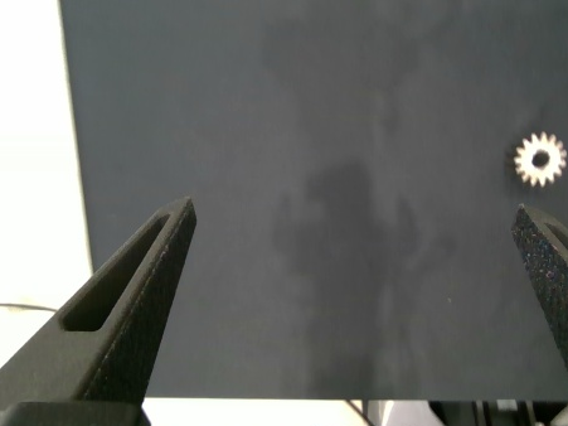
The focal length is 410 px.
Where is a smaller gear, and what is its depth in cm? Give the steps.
Location: (539, 159)
Endpoints: (521, 178), (559, 141)
Apparent span = sqrt((559 - 521)^2 + (178 - 141)^2) = 53 px
Physical span ≈ 4.2 cm
Depth = focal length * physical span / apparent span = 410 * 4.2 / 53 = 32.5 cm
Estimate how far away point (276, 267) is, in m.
0.399
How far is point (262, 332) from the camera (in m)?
0.411
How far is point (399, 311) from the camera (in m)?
0.399
